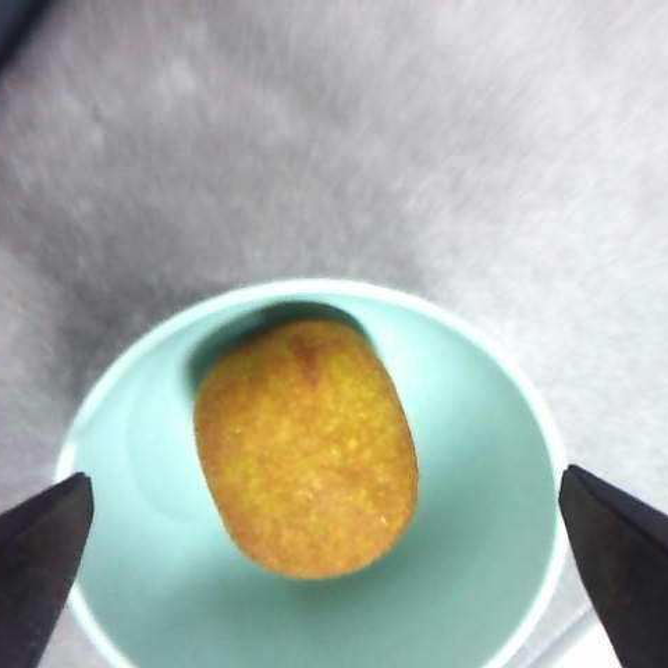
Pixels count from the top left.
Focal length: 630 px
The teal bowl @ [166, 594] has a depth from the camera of 17.9cm.
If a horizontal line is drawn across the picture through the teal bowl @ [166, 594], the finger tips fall above it.
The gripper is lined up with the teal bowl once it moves 4.7cm to the left and 6.0cm down.
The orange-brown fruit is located 3.3cm from the end effector's fingertips.
